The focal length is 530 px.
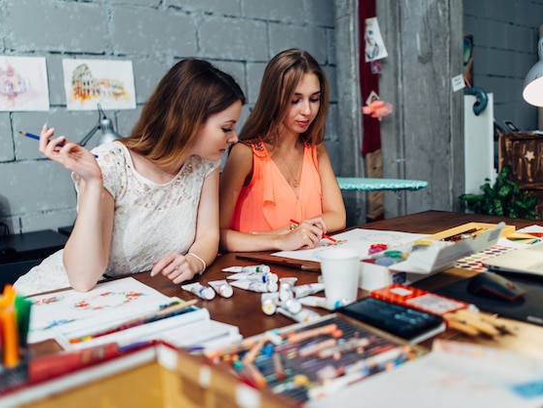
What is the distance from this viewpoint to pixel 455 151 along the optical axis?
3.07m

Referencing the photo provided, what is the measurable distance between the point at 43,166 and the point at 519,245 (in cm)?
197

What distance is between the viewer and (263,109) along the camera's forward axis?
6.31ft

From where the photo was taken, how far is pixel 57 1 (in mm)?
2369

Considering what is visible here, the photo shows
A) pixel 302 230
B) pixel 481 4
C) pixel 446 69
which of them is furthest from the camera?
pixel 481 4

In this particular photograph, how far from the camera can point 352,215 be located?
11.2 feet

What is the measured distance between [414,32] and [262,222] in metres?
1.74

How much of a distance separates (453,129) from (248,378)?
109 inches

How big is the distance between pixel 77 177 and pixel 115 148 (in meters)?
0.16

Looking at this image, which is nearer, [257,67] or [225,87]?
[225,87]

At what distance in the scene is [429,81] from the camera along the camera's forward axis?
303 centimetres

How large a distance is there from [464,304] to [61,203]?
2019 mm

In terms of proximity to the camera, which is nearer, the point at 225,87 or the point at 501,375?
the point at 501,375

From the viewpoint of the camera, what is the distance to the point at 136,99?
262 centimetres

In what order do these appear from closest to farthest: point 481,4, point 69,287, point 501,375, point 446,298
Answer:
point 501,375, point 446,298, point 69,287, point 481,4

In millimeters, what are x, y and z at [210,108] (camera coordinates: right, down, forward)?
(-165, -256, 1430)

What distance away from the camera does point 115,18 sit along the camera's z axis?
2.53 meters

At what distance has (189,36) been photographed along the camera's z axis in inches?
109

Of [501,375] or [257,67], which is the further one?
[257,67]

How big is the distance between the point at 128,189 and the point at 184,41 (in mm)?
1563

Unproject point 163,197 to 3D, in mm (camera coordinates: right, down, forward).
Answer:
(-306, -18, 1503)

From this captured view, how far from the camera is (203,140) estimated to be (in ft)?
4.80

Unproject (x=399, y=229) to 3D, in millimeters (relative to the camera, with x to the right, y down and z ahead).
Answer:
(388, 78, 1604)
